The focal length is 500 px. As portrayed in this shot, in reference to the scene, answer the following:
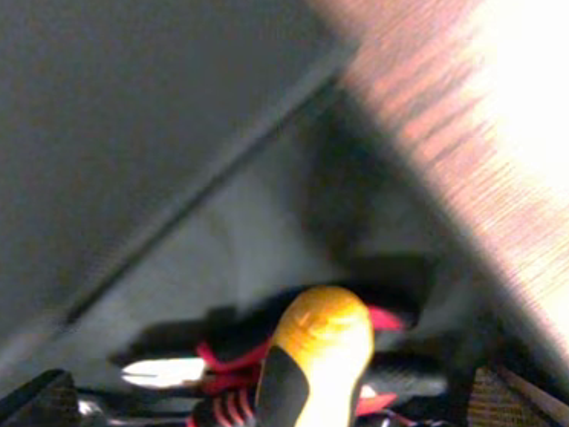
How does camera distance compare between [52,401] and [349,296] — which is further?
[349,296]

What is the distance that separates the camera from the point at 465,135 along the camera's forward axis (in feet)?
0.581

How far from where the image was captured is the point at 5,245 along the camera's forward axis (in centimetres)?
9.3

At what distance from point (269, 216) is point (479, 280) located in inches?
3.45

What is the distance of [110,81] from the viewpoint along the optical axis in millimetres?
89

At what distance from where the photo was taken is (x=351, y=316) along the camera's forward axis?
0.430 ft

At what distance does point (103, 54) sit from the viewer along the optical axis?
8.9 cm

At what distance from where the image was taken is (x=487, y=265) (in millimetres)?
195

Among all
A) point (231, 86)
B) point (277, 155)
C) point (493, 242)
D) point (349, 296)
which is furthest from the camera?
point (493, 242)

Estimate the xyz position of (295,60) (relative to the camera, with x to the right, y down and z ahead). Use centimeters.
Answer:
(0.2, -2.5, 8.2)

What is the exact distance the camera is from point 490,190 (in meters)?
0.185

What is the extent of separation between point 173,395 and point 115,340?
31mm

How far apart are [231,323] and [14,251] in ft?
0.351

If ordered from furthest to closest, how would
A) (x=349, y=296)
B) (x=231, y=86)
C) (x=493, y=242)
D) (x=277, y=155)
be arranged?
1. (x=493, y=242)
2. (x=277, y=155)
3. (x=349, y=296)
4. (x=231, y=86)

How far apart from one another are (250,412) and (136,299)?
0.057 meters

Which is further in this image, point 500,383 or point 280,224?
point 280,224

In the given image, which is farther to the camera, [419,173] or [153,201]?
[419,173]

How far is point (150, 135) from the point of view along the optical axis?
87 millimetres

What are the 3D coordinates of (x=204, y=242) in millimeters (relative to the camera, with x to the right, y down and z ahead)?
(-29, 10, 177)

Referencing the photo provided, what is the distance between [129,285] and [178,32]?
116 mm

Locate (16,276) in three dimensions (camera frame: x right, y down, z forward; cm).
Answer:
(-5.0, 1.2, 9.2)

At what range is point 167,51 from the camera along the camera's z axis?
0.285 ft

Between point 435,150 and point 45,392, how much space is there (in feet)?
0.470
